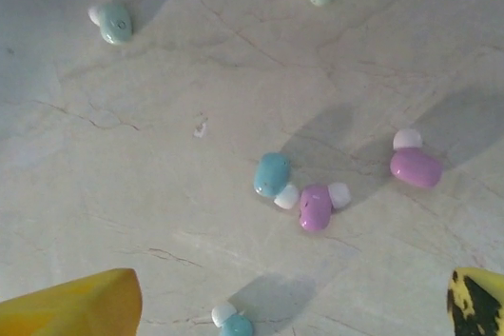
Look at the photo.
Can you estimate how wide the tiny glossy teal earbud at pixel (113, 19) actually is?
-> 1.7 cm
